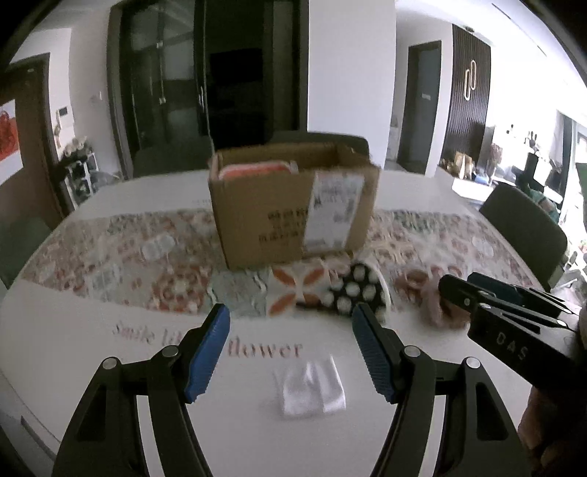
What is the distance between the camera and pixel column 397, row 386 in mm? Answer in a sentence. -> Seen from the camera, pixel column 397, row 386 lies at a depth of 60 millimetres.
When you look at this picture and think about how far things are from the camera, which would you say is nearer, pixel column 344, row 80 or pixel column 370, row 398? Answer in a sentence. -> Weighing pixel column 344, row 80 against pixel column 370, row 398 for camera distance, the nearer is pixel column 370, row 398.
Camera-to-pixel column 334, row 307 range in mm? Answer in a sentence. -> Pixel column 334, row 307 lies at roughly 276 millimetres from the camera.
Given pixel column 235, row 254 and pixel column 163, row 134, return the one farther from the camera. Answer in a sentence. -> Of pixel column 235, row 254 and pixel column 163, row 134, the more distant from the viewpoint is pixel column 163, row 134.
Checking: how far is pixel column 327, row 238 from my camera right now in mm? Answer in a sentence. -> In this image, the depth of pixel column 327, row 238 is roughly 347 millimetres.
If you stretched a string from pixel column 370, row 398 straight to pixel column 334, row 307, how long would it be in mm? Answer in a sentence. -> The distance separating pixel column 370, row 398 and pixel column 334, row 307 is roughly 124 millimetres.
